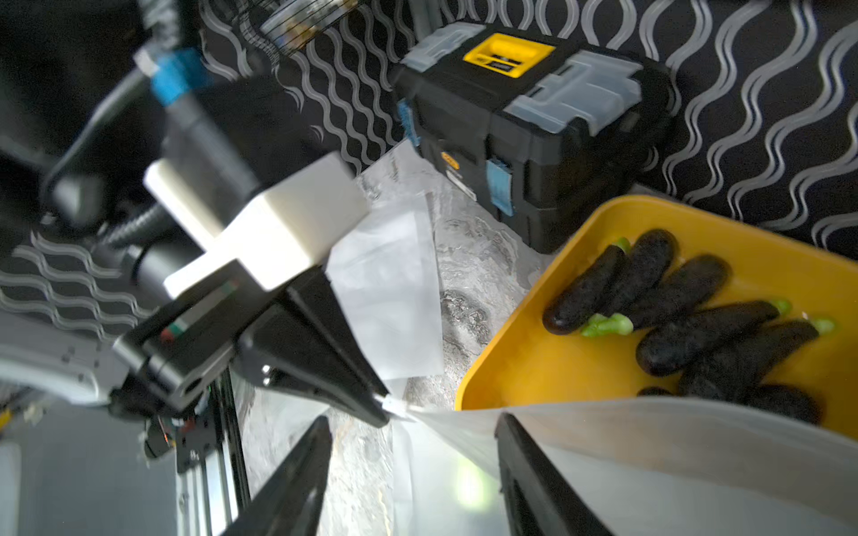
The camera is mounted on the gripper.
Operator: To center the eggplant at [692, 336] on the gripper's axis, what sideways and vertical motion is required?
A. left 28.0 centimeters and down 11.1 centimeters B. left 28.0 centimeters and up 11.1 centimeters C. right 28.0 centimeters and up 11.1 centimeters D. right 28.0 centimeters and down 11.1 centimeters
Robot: D
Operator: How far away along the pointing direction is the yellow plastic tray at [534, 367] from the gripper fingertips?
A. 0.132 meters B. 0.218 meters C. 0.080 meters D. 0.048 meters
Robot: B
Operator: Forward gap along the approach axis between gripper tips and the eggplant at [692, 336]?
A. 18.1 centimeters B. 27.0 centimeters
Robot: A
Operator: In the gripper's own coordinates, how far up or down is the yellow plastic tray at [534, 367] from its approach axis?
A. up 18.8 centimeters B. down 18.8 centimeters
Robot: B
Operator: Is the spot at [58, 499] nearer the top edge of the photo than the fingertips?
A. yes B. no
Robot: B
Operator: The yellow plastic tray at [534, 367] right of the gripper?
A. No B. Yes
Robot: B
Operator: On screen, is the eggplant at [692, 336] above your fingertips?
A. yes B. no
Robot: A
